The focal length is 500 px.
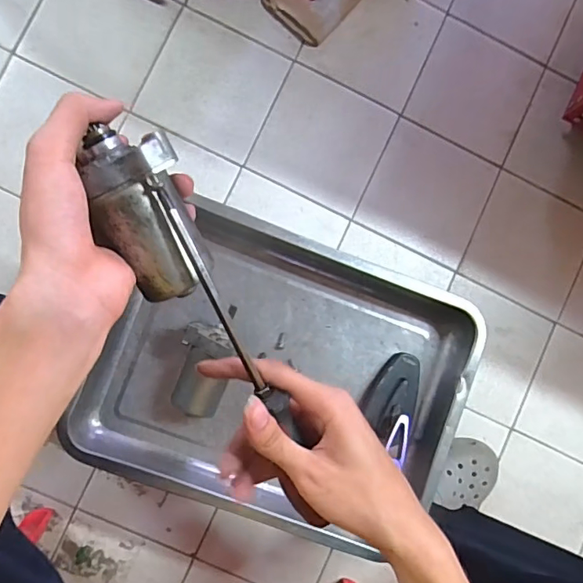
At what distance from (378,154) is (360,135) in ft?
0.15

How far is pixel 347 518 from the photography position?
27.6 cm

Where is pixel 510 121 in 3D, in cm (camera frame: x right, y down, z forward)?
(38.7, -29.9, 92.0)

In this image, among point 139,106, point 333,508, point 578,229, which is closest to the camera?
point 333,508

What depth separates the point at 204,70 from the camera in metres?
0.85

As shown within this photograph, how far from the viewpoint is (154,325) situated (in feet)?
1.79

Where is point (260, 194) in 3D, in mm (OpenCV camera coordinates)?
(-52, -160, 840)

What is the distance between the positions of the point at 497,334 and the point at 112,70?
2.579 feet

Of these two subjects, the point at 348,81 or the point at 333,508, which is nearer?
the point at 333,508

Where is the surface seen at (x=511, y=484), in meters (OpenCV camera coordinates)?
(0.373, 0.329, 0.854)

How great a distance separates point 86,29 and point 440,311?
28.56 inches

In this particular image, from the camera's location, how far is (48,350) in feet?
0.78

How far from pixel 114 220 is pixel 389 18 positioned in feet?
2.63

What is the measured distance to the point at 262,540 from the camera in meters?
0.81

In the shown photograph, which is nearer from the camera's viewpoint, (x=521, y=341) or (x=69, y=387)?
(x=69, y=387)

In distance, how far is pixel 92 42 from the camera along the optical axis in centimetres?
83.1

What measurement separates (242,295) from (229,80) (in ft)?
1.50

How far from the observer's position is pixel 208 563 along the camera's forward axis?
78.3 cm

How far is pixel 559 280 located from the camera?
91.1 centimetres

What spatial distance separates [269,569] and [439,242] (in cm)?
61.6

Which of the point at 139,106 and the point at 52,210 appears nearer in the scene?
the point at 52,210

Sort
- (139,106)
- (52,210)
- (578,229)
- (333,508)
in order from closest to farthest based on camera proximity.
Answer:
(52,210), (333,508), (139,106), (578,229)

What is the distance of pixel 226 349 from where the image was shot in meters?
0.49
